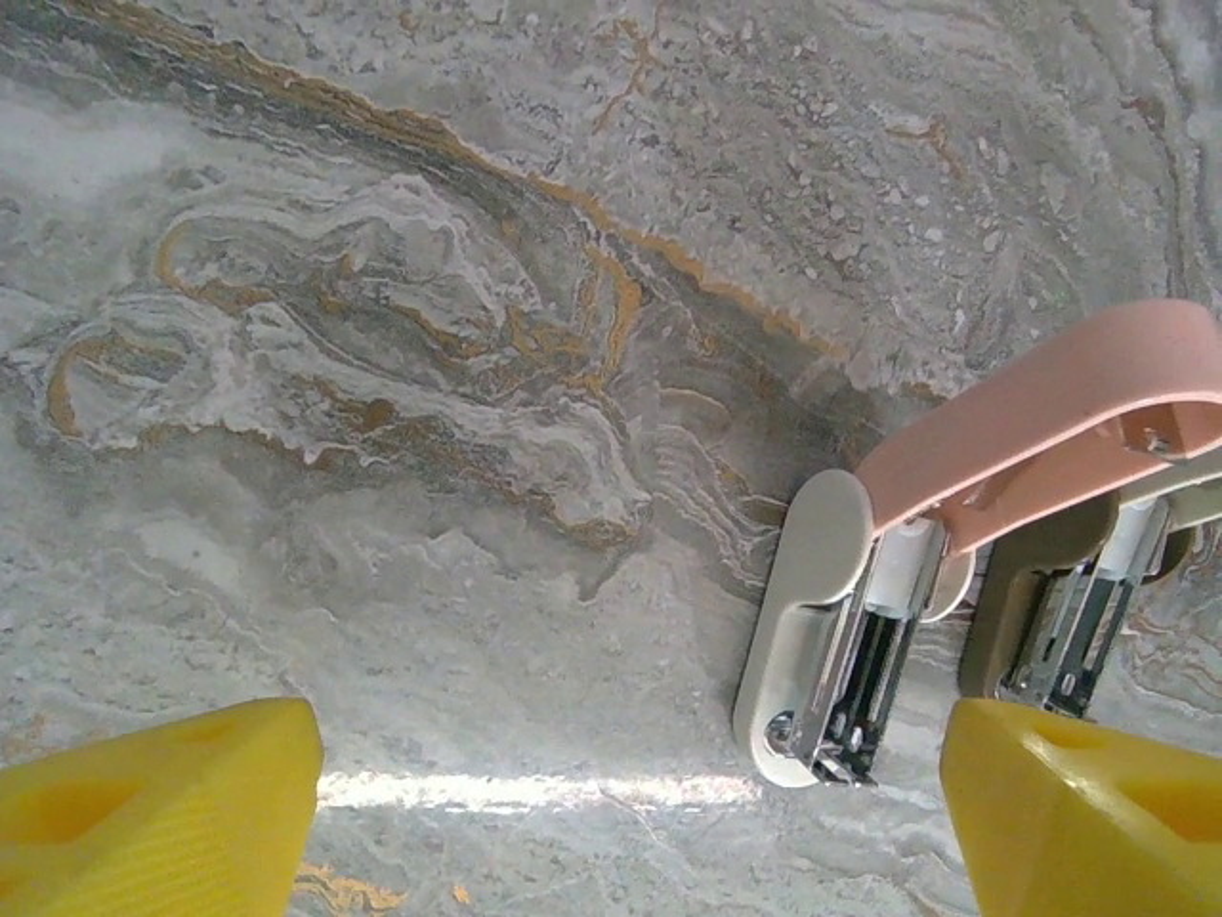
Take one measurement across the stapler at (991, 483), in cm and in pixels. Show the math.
True size ≈ 10.8 cm
Opposite edges: (735, 733), (1179, 301)
Size in the image = sqrt((1179 - 735)^2 + (733 - 301)^2) = 619 px
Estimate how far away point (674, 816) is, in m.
0.16
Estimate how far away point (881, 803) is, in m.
0.17
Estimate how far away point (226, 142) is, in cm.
11.6
